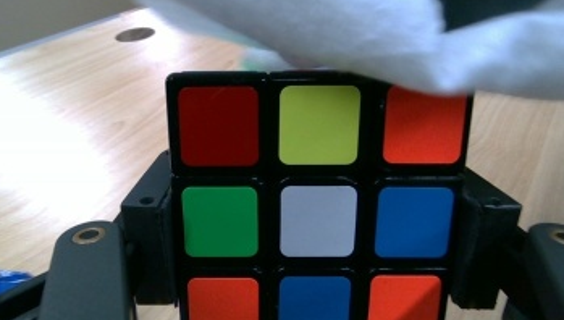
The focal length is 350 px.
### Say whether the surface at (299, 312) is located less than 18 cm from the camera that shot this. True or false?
True.

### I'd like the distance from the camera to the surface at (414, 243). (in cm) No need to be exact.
8

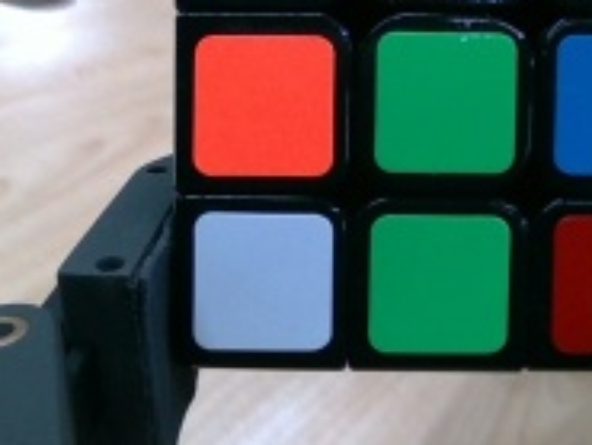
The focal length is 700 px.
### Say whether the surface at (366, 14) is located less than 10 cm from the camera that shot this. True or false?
True.

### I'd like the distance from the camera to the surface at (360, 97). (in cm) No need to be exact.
8

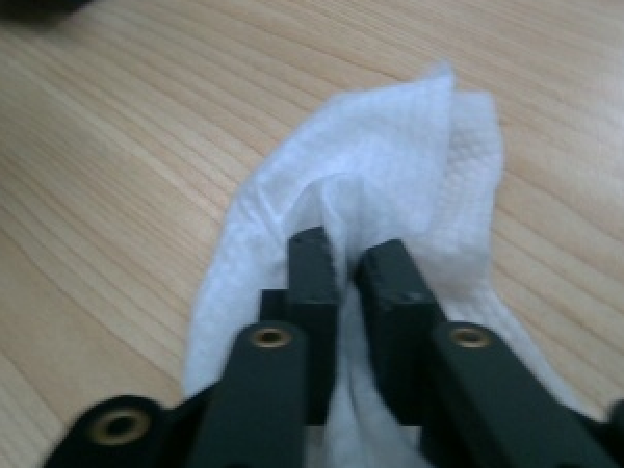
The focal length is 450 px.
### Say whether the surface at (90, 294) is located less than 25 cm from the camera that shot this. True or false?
True.

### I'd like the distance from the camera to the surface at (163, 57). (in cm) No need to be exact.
16

